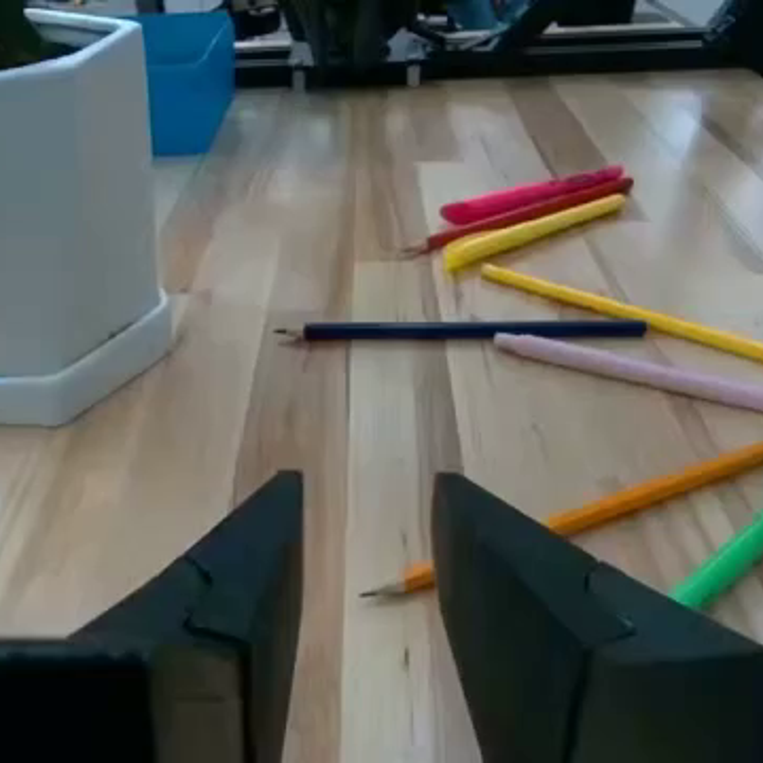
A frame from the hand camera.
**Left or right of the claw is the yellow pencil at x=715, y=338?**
Right

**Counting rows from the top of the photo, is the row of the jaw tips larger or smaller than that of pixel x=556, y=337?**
Larger

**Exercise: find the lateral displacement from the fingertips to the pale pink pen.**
0.152 m right

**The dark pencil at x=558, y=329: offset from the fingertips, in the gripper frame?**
0.104 m right; 0.030 m down; 0.220 m forward

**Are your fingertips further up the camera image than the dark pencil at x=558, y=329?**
No

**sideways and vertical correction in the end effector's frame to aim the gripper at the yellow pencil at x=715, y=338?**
0.172 m right; 0.030 m down

